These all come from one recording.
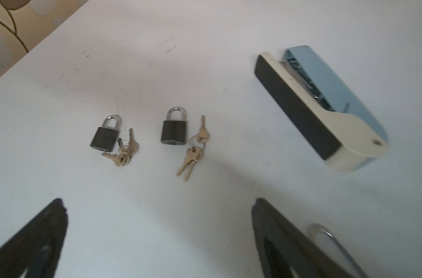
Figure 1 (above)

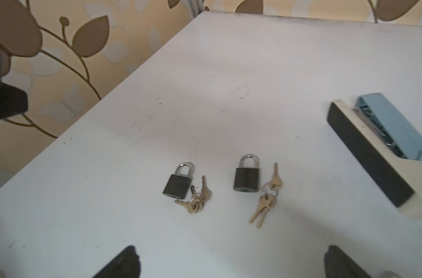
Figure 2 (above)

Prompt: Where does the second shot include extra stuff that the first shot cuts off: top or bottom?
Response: top

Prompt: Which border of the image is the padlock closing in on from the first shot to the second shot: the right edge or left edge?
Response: right edge

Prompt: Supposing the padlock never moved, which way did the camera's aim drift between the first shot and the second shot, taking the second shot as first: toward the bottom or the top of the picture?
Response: the bottom

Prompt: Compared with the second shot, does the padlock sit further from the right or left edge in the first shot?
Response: right

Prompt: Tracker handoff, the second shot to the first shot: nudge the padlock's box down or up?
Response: up

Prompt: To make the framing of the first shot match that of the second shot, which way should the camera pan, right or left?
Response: left

